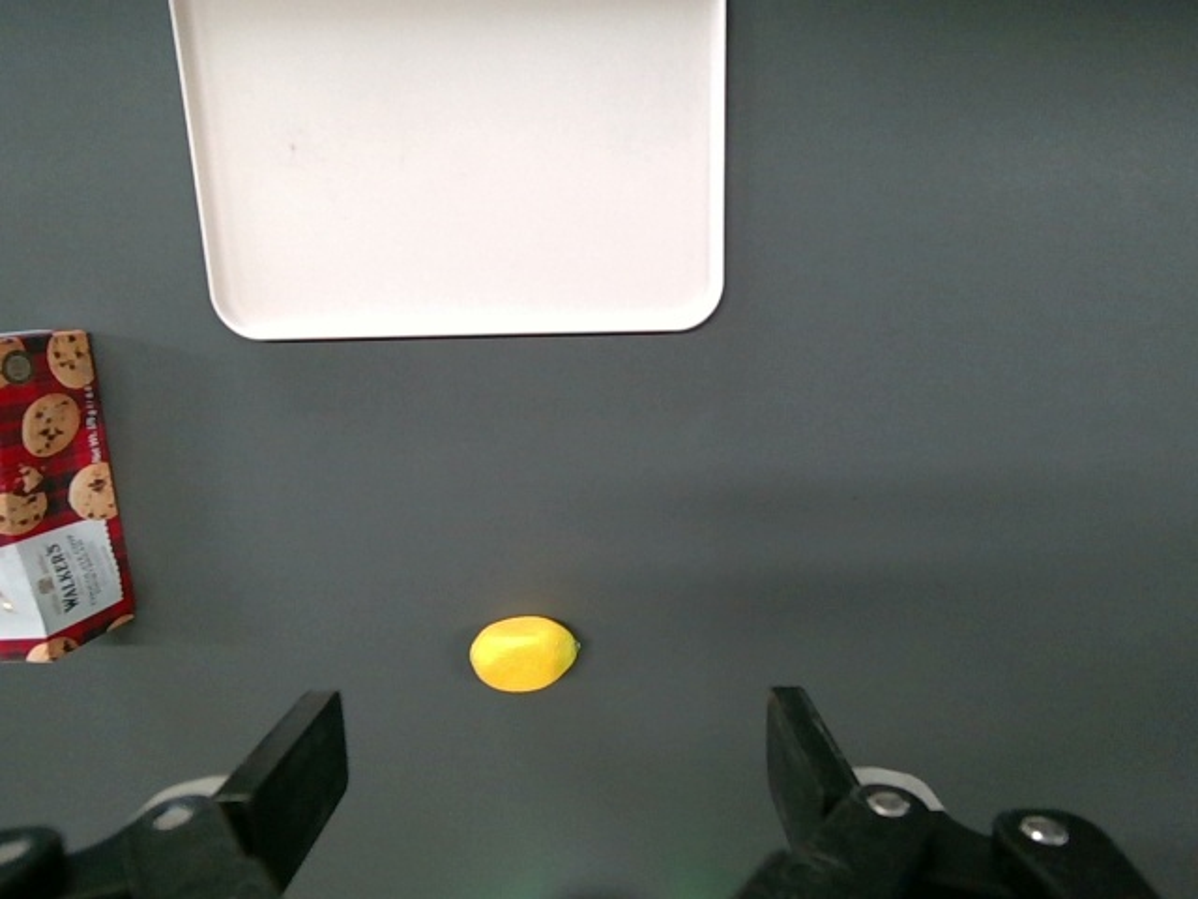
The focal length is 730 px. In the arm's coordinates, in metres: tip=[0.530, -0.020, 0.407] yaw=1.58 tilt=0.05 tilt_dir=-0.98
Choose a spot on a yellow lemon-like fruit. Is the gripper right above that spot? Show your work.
Yellow lemon-like fruit: at (521, 654)
Spot straight below the gripper: (608, 426)
Error right in the picture ≈ -0.069 m
Error up in the picture ≈ -0.172 m
Picture right, in the arm's axes = (cos(yaw), sin(yaw)) = (cos(1.58), sin(1.58)) = (-0.009, 1.000)
Picture up, in the arm's axes = (-sin(yaw), cos(yaw)) = (-1.000, -0.009)
Move = error right × picture right + error up × picture up = -0.069 × (-0.009, 1.000) + (-0.172) × (-1.000, -0.009) = (0.173, -0.067) m
Target = tip + move = (0.530, -0.020) + (0.173, -0.067) = (0.703, -0.087) m
Length of the move = √(0.173² + (-0.067)²) = 0.186 m
Lined up (within 0.02 m)? 0.186 ≥ 0.02, so no
